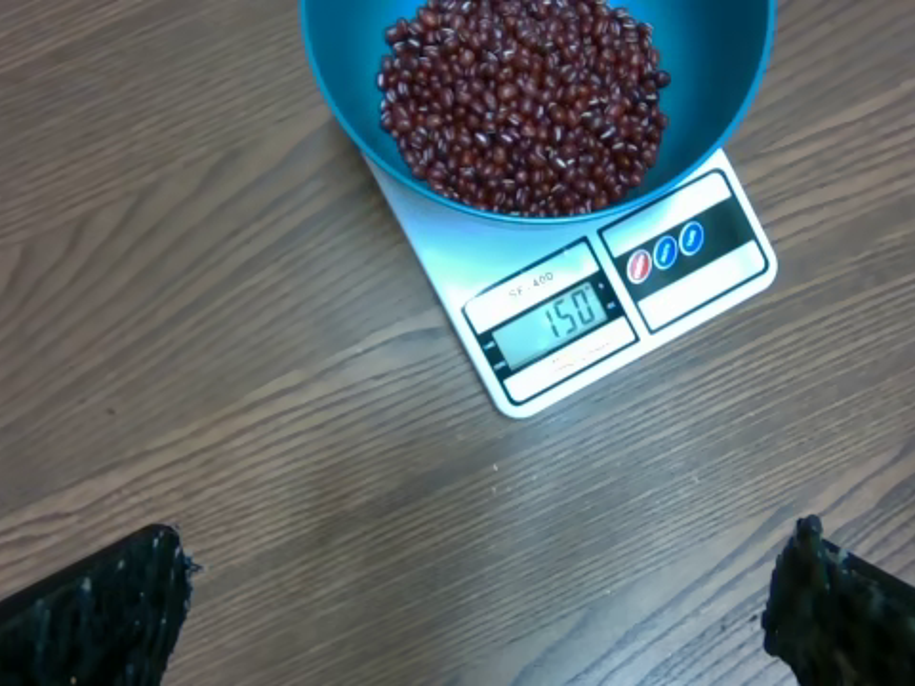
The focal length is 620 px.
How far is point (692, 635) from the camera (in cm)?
29.5
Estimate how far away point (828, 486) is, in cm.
30.2
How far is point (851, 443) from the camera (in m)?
0.305
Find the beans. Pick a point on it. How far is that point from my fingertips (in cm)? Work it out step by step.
Where the fingertips would meet: pixel (483, 563), depth ≈ 9.5 cm
Beans: pixel (525, 100), depth ≈ 25.2 cm
Ahead = object depth - fingertip depth = 25.2 - 9.5 = 15.7 cm
Right of the fingertips ≈ 1.5 cm
Down from the fingertips ≈ -13.4 cm
Distance = sqrt(ahead^2 + right^2 + down^2) = sqrt(15.7^2 + 1.5^2 + (-13.4)^2) = 20.7 cm
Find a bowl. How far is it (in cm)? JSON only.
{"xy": [727, 79], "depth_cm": 23.5}
